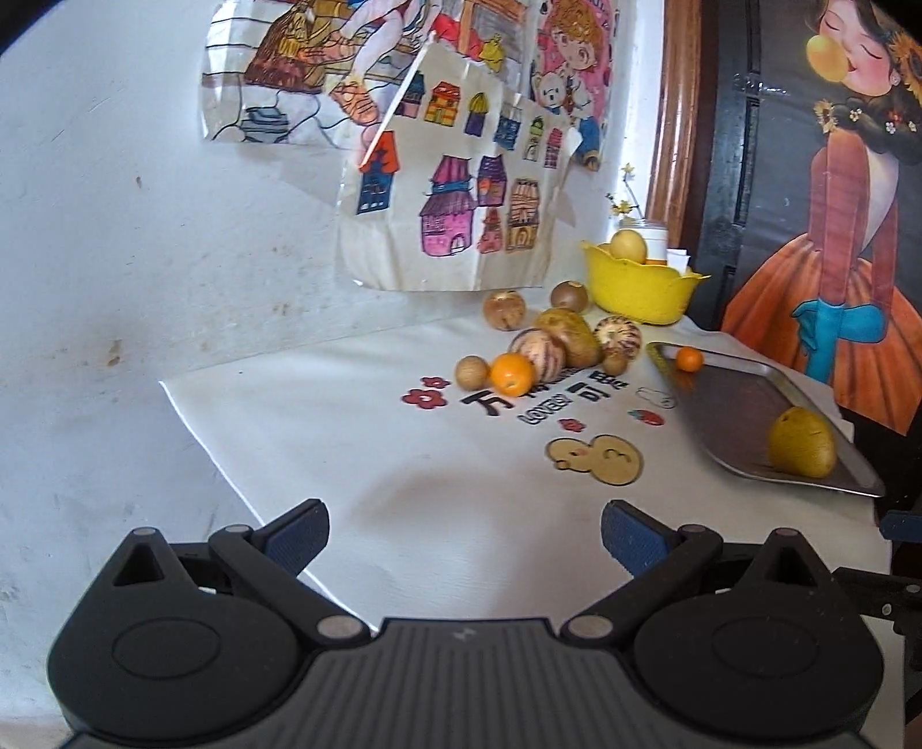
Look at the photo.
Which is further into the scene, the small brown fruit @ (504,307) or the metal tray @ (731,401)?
Between the small brown fruit @ (504,307) and the metal tray @ (731,401), the object deeper in the scene is the small brown fruit.
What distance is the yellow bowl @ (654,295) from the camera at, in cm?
The estimated depth of the yellow bowl @ (654,295) from the camera is 57.6 cm.
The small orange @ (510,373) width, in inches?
In reality, the small orange @ (510,373) is 1.3 in wide.
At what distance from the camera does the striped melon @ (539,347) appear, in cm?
The striped melon @ (539,347) is at a depth of 33.5 cm.
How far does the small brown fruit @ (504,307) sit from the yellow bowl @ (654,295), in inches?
The distance of the yellow bowl @ (654,295) from the small brown fruit @ (504,307) is about 10.5 in.
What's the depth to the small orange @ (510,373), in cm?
The range from the camera to the small orange @ (510,373) is 31.3 cm.
